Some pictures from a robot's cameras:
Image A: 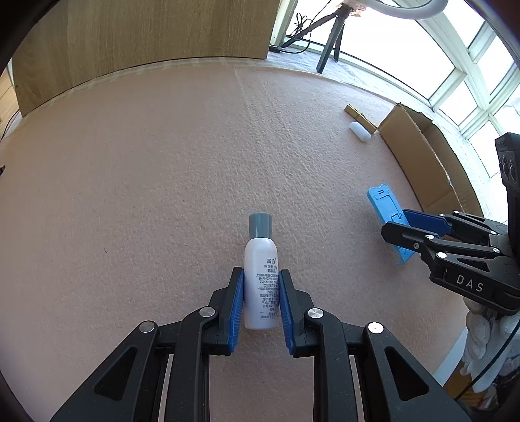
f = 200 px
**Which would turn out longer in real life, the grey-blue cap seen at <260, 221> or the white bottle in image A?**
The white bottle

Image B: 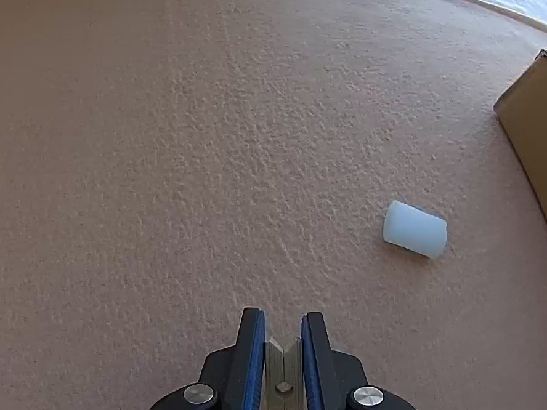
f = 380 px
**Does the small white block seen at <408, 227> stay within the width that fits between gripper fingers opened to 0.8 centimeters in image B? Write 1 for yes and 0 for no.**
0

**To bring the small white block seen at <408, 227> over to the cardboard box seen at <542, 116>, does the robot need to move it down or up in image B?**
Up

